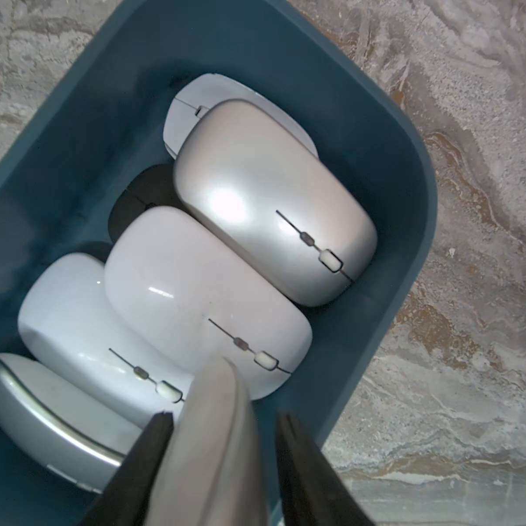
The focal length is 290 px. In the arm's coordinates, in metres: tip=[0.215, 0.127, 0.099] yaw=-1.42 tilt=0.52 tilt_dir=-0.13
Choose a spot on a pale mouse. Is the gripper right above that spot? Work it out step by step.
Pale mouse: pixel (214, 456)
Going straight down, the gripper lands at: (229, 427)
Offset right in the picture ≈ -0.007 m
Offset up in the picture ≈ 0.002 m
Picture right, in the arm's axes = (cos(yaw), sin(yaw)) = (cos(-1.42), sin(-1.42)) = (0.150, -0.989)
Picture up, in the arm's axes = (-sin(yaw), cos(yaw)) = (0.989, 0.150)
Move = offset right × picture right + offset up × picture up = -0.007 × (0.150, -0.989) + 0.002 × (0.989, 0.150) = (0.001, 0.007) m
Goal = tip + move = (0.215, 0.127) + (0.001, 0.007) = (0.216, 0.134) m
Length of the move = √(0.001² + 0.007²) = 0.007 m
Lined up (within 0.02 m)? 0.007 < 0.02, so yes
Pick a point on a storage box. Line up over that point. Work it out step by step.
Storage box: pixel (411, 192)
Going straight down, the gripper lands at: (229, 427)
Offset right in the picture ≈ 0.097 m
Offset up in the picture ≈ 0.084 m
Picture right, in the arm's axes = (cos(yaw), sin(yaw)) = (cos(-1.42), sin(-1.42)) = (0.150, -0.989)
Picture up, in the arm's axes = (-sin(yaw), cos(yaw)) = (0.989, 0.150)
Move = offset right × picture right + offset up × picture up = 0.097 × (0.150, -0.989) + 0.084 × (0.989, 0.150) = (0.098, -0.083) m
Goal = tip + move = (0.215, 0.127) + (0.098, -0.083) = (0.313, 0.044) m
Length of the move = √(0.098² + (-0.083)²) = 0.128 m
Lined up before moving (within 0.02 m)? 0.128 ≥ 0.02, so no
